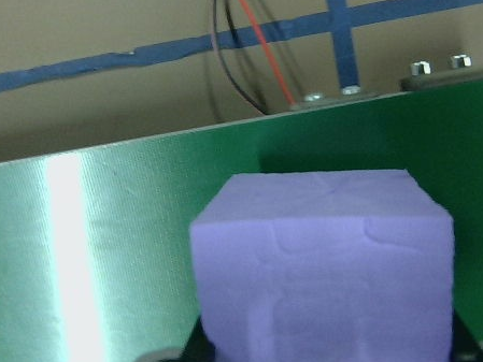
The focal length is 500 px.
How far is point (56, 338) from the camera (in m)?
0.20
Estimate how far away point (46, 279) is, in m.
0.20
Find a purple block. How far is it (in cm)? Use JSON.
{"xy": [324, 268], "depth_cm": 12.4}
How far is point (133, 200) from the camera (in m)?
0.19
